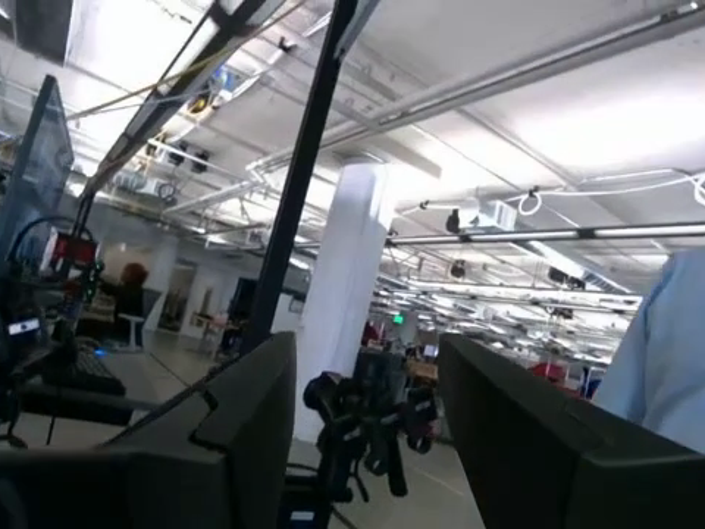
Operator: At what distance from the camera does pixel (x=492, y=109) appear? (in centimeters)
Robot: 305.2 cm
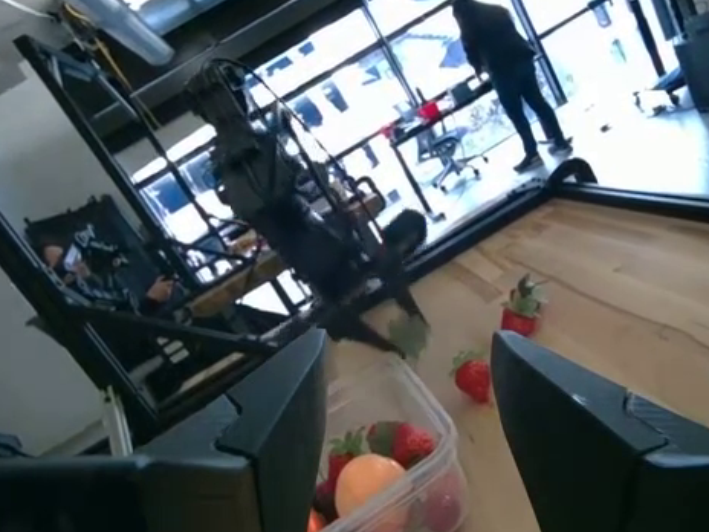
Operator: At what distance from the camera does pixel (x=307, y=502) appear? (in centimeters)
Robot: 8.6 cm
